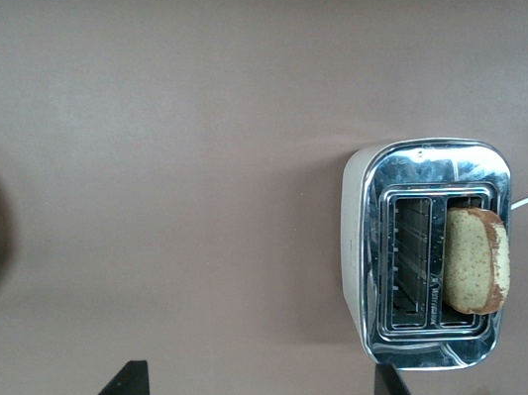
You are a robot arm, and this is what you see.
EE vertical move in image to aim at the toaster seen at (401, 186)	Up.
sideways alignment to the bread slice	Right by 0.191 metres.
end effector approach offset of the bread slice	0.201 metres.
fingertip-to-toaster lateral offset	Right by 0.122 metres.
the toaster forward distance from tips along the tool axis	0.222 metres.
